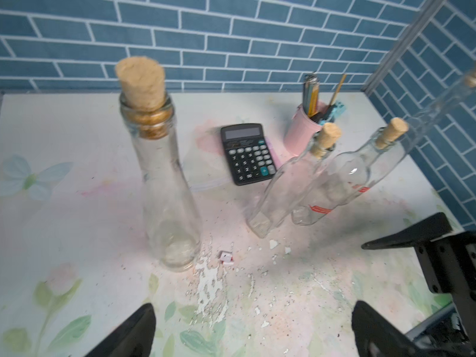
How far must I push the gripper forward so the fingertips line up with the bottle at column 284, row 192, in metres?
0.199
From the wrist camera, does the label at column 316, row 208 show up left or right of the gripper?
right
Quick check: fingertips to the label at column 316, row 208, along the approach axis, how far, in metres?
0.273
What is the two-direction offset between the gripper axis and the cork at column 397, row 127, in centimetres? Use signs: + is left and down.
[-18.1, -4.2]
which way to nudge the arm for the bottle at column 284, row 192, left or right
right
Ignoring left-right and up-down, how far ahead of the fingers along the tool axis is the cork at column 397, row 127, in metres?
0.194
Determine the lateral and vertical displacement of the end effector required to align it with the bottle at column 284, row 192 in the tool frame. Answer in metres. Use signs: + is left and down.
[-0.046, 0.047]
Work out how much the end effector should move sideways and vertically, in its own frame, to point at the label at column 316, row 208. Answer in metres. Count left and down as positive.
[-0.124, 0.119]
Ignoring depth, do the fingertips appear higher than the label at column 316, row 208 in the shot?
no
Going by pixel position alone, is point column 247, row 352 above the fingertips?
no
